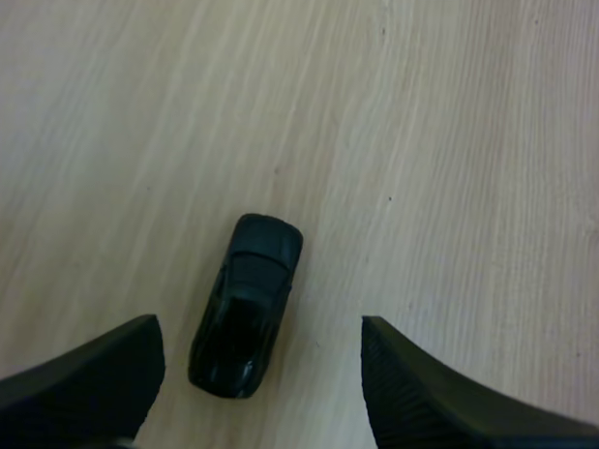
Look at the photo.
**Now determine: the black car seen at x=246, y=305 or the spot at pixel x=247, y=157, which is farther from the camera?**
spot at pixel x=247, y=157

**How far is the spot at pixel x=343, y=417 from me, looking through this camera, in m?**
0.148

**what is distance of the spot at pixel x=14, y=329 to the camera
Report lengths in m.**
0.136

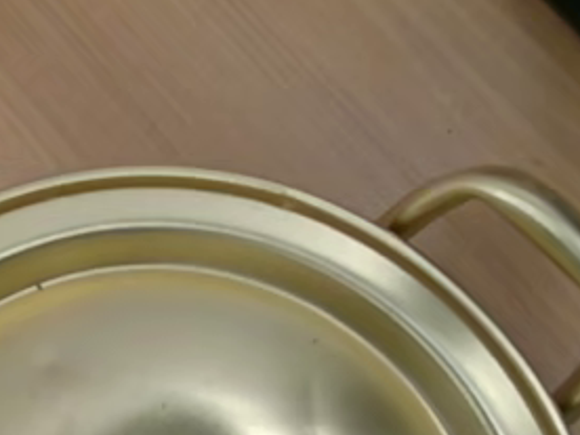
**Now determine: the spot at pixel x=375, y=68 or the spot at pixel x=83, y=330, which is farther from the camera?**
spot at pixel x=375, y=68

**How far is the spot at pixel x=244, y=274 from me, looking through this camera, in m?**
0.169

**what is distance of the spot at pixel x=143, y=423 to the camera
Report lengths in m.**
0.154

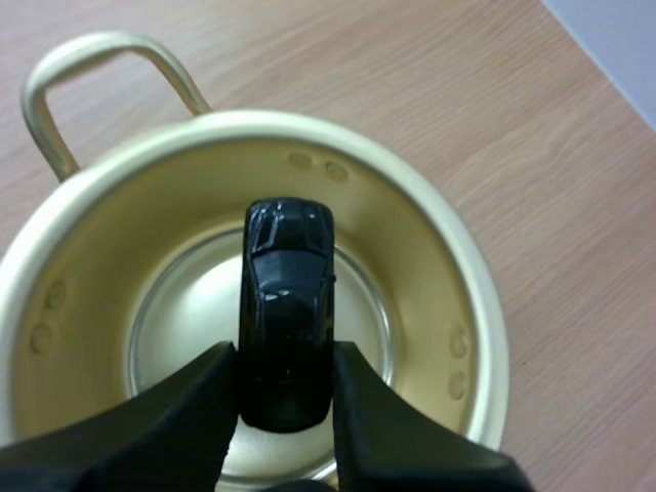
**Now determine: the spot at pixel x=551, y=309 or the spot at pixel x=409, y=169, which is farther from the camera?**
spot at pixel x=551, y=309

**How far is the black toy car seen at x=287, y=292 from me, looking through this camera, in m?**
0.108

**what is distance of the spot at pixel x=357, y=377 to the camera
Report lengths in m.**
0.090

